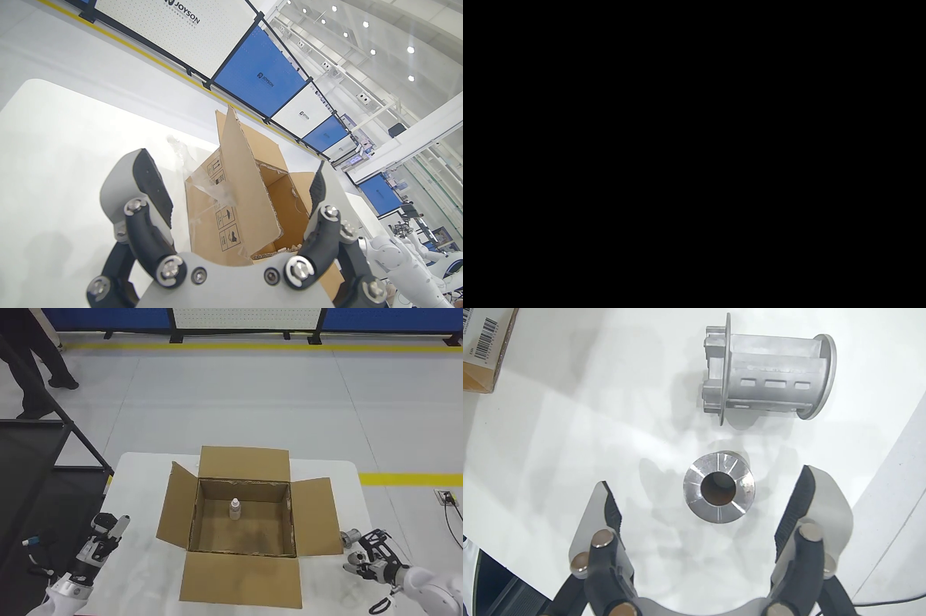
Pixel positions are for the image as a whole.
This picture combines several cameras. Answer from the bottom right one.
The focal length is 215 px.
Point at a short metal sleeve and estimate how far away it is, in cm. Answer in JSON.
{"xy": [719, 493], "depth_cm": 12.1}
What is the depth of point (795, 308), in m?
0.14
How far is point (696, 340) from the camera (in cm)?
15.1
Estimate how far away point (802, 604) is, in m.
0.06
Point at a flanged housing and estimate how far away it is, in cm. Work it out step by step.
Pixel: (771, 377)
Edges: (707, 368), (834, 374)
Size in pixels = √((834 − 707)² + (374 − 368)²) = 127 px
Real size ≈ 6.2 cm
Depth = focal length × real size / size in pixels = 215 × 6.2 / 127 = 10.5 cm
